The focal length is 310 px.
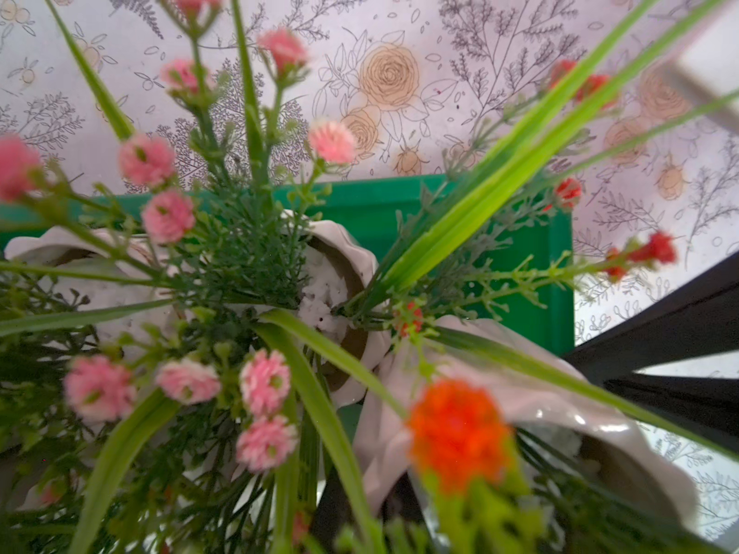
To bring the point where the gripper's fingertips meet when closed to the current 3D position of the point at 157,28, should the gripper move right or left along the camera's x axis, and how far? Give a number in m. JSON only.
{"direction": "left", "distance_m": 0.137}

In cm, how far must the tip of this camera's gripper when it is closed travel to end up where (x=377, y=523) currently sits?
3.0

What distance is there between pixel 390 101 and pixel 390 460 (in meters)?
0.198

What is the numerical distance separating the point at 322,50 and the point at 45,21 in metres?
0.178

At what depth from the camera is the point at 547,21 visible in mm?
200

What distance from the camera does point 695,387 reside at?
0.351 feet

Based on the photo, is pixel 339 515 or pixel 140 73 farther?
pixel 140 73

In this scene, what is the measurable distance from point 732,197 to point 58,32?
17.53 inches

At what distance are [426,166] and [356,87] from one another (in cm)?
6.5

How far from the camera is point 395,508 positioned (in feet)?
0.225

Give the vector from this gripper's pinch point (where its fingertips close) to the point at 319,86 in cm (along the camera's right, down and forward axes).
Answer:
(-3.3, -16.7, 10.8)

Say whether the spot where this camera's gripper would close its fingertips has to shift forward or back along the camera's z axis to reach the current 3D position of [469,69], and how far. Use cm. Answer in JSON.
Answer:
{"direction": "forward", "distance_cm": 10.7}

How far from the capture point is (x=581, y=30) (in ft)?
0.656

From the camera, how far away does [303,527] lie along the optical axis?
0.072 metres

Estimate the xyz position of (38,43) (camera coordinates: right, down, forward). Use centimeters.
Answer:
(-21.2, -14.1, 20.4)

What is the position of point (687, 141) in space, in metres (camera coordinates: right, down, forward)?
(0.204, -0.081, 0.200)

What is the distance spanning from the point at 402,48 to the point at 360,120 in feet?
0.163

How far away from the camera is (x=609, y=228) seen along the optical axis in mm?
201

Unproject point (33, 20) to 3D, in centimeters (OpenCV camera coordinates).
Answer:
(-21.5, -15.4, 20.4)

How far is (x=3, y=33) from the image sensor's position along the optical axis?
0.671 ft

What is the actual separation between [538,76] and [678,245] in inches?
5.40

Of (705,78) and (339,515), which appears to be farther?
(705,78)

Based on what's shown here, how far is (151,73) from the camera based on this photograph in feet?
0.670

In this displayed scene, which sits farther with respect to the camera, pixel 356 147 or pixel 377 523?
pixel 356 147

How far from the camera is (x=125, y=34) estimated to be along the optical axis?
8.03 inches
